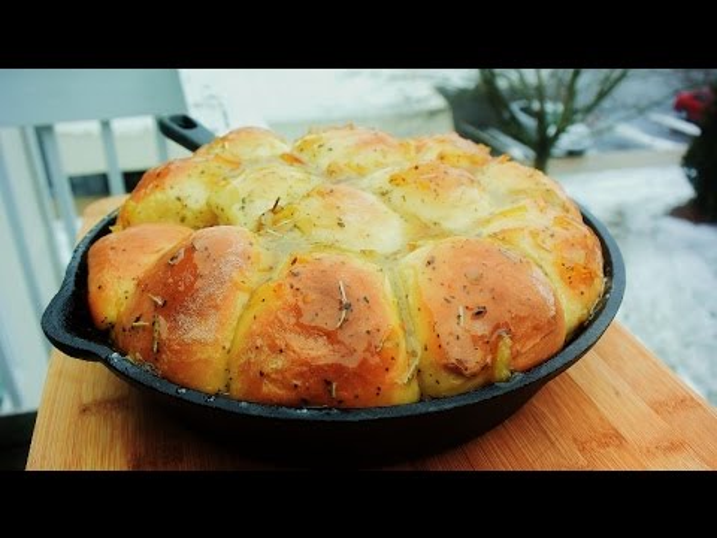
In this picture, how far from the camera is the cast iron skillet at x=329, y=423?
17.5 in
